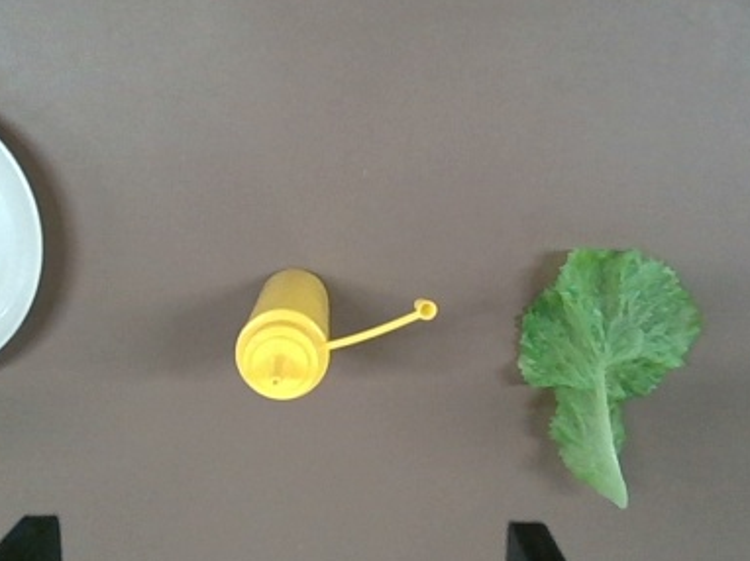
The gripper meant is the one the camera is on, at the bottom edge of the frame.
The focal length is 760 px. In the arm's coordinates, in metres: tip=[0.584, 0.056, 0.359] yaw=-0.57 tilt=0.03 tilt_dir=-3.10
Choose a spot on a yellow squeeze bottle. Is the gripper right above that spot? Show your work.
Yellow squeeze bottle: pixel (285, 348)
Where the gripper would land: (332, 279)
Gap right in the image ≈ -0.020 m
Gap up in the image ≈ -0.010 m
Image right, in the arm's axes = (cos(yaw), sin(yaw)) = (cos(-0.57), sin(-0.57)) = (0.842, -0.540)
Image up, in the arm's axes = (-sin(yaw), cos(yaw)) = (0.540, 0.842)
Move = gap right × image right + gap up × image up = -0.020 × (0.842, -0.540) + (-0.010) × (0.540, 0.842) = (-0.022, 0.002) m
Target = tip + move = (0.584, 0.056) + (-0.022, 0.002) = (0.562, 0.058) m
Distance to move = √((-0.022)² + 0.002²) = 0.022 m
Lined up (within 0.02 m)? 0.022 ≥ 0.02, so no
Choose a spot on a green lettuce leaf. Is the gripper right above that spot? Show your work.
Green lettuce leaf: pixel (617, 322)
Where the gripper would land: (332, 279)
Gap right in the image ≈ 0.189 m
Gap up in the image ≈ -0.028 m
Image right, in the arm's axes = (cos(yaw), sin(yaw)) = (cos(-0.57), sin(-0.57)) = (0.842, -0.540)
Image up, in the arm's axes = (-sin(yaw), cos(yaw)) = (0.540, 0.842)
Move = gap right × image right + gap up × image up = 0.189 × (0.842, -0.540) + (-0.028) × (0.540, 0.842) = (0.144, -0.126) m
Target = tip + move = (0.584, 0.056) + (0.144, -0.126) = (0.728, -0.070) m
Distance to move = √(0.144² + (-0.126)²) = 0.191 m
Lined up (within 0.02 m)? 0.191 ≥ 0.02, so no
